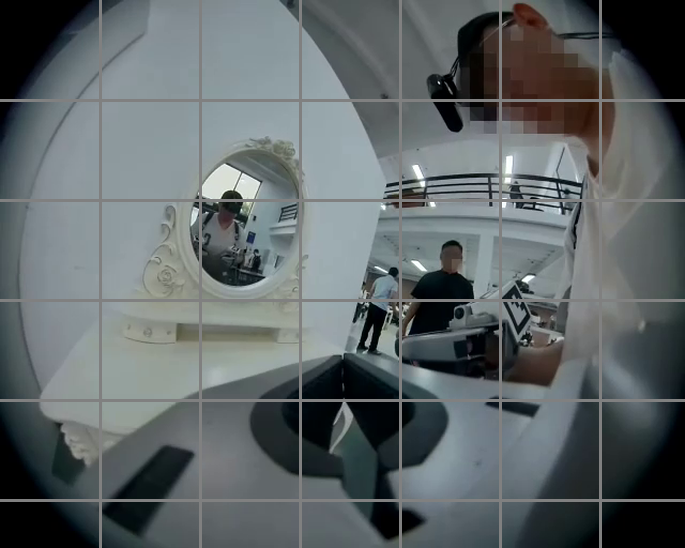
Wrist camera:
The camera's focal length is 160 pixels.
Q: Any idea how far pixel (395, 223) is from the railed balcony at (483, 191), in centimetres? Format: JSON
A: {"answer_cm": 177.1}
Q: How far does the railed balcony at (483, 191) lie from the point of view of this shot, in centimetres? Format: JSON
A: {"answer_cm": 213.4}
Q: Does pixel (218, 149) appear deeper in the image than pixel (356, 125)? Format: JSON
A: {"answer": false}
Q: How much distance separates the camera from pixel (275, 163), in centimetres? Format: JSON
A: {"answer_cm": 59.8}
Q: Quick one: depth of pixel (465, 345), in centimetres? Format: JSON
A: {"answer_cm": 14.1}
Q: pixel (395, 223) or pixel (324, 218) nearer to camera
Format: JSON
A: {"answer": "pixel (324, 218)"}
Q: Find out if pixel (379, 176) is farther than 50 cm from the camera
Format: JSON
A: {"answer": true}
